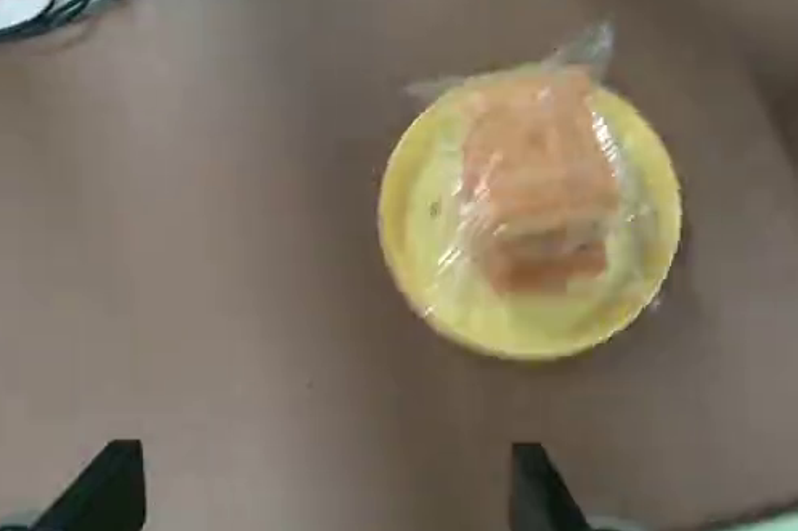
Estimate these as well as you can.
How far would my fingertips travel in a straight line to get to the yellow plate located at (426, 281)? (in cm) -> approx. 26cm
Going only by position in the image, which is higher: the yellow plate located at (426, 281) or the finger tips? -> the yellow plate located at (426, 281)
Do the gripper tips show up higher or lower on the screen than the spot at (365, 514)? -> higher
